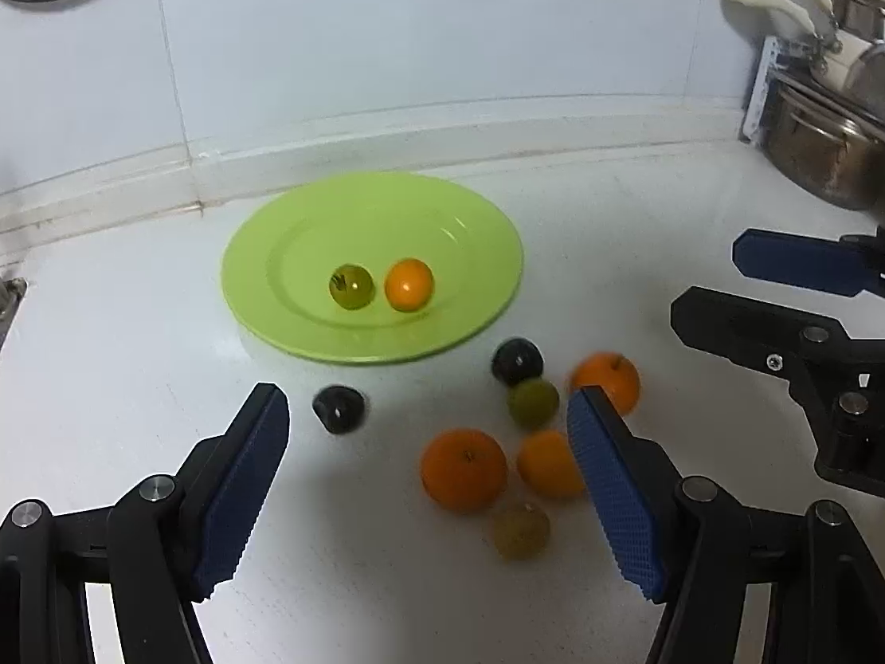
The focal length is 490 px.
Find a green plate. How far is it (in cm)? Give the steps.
Pixel: (280, 261)
Edges: (221, 267), (521, 267)
Apparent span = 521 − 221 = 300 px
True span ≈ 20.8 cm
Distance from the camera = focal length × true span / apparent span = 490 × 20.8 / 300 = 34.0 cm
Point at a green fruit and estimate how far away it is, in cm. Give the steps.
Pixel: (533, 402)
Edges: (511, 415), (558, 391)
Apparent span = √((558 − 511)² + (415 − 391)²) = 53 px
True span ≈ 2.7 cm
Distance from the camera = focal length × true span / apparent span = 490 × 2.7 / 53 = 25.0 cm
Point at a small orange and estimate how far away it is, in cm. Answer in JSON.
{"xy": [462, 463], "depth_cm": 20.1}
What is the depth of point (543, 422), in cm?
23.8
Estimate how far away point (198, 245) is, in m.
0.377
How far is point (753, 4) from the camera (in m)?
0.426
